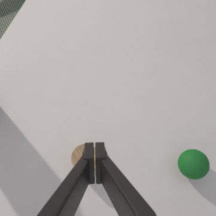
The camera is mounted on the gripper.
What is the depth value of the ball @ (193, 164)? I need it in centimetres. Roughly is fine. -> 31 centimetres.
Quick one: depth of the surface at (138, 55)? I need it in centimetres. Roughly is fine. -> I'd estimate 43 centimetres.
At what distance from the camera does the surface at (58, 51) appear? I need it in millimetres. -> It's roughly 422 millimetres from the lens.
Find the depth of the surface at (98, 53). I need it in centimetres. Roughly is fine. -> 42 centimetres or so.
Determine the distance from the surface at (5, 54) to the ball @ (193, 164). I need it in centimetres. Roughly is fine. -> They're about 37 centimetres apart.
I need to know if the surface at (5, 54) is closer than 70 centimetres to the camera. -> yes
